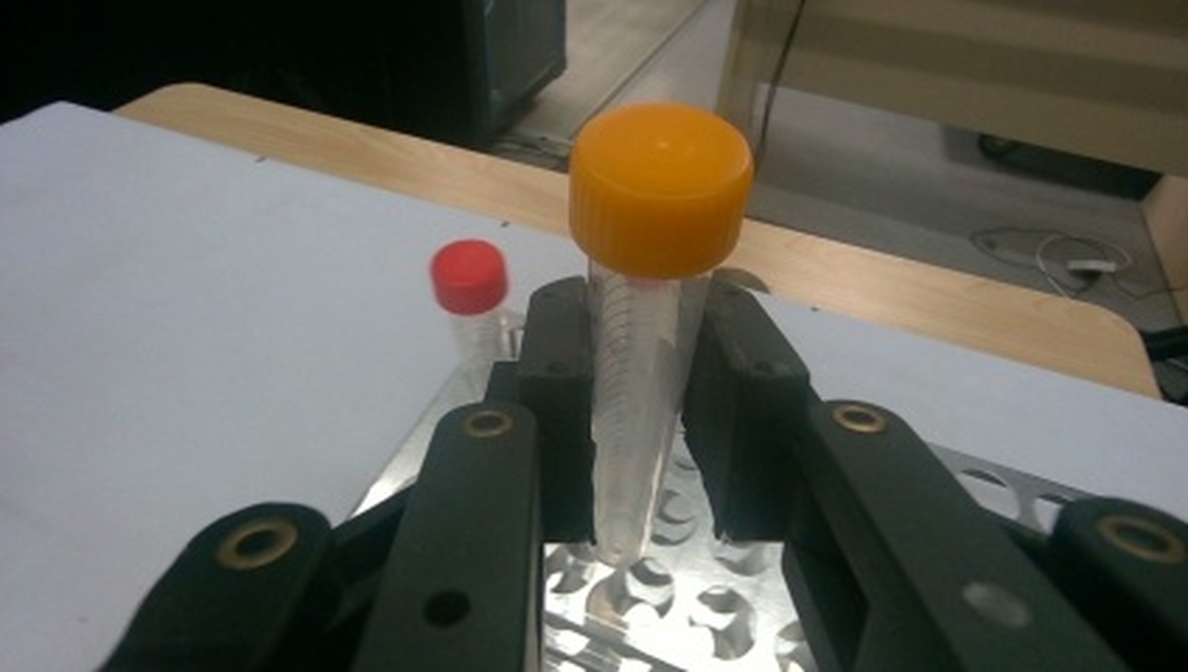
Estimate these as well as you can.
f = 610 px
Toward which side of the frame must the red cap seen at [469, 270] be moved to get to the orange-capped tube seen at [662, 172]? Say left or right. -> right
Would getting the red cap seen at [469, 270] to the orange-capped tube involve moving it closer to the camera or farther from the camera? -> closer
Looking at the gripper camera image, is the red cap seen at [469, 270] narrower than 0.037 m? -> Yep.
